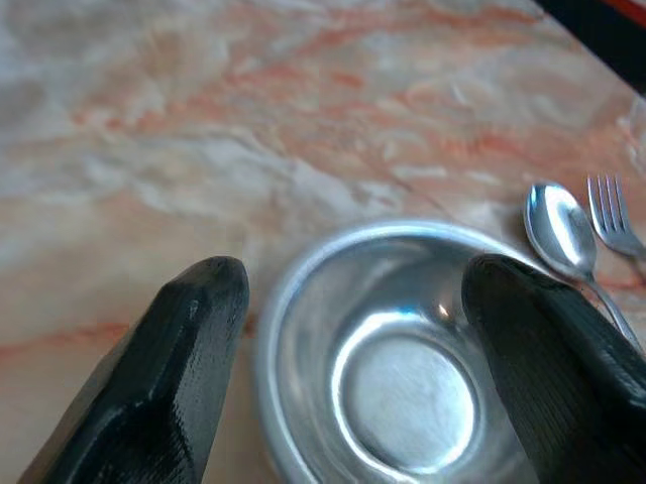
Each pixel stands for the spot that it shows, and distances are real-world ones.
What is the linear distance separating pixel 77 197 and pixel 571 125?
0.353 m

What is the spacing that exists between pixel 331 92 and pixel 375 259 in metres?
0.197

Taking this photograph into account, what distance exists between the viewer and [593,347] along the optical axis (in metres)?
0.062

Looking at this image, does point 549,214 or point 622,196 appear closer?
point 549,214

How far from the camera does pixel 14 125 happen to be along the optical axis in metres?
0.262

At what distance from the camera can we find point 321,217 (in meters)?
0.232

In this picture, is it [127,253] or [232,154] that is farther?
[232,154]

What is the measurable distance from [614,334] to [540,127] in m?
0.298

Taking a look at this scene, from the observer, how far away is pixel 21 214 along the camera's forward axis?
0.216 m

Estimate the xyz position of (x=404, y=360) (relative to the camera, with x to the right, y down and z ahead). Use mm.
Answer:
(33, 49, 174)

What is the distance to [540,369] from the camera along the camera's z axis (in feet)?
0.233

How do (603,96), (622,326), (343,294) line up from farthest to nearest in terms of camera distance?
(603,96) → (622,326) → (343,294)

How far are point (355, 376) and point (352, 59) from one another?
0.292m

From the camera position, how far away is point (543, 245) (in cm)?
22.1

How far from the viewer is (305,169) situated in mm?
258

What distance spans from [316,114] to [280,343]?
0.206 m

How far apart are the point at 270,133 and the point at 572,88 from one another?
0.280 meters

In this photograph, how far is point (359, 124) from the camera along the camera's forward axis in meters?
0.296

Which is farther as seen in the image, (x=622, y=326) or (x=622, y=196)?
(x=622, y=196)

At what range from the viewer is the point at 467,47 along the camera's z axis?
0.401m

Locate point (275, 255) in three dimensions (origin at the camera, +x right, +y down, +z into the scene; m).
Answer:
(-0.027, 0.006, 0.212)

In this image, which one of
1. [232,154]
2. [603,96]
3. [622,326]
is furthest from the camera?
[603,96]

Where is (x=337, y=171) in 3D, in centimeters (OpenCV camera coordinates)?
(0.6, -4.6, 25.9)
